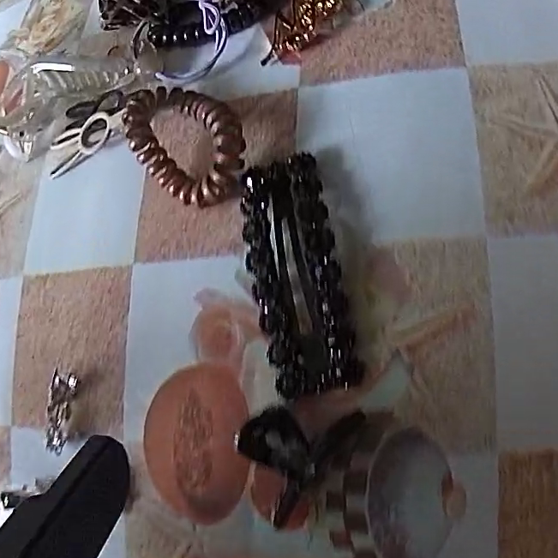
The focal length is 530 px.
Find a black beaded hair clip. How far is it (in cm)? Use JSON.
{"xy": [290, 243], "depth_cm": 16.8}
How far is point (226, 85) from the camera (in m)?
0.20
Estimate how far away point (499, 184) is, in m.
0.16
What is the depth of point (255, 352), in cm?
16.9
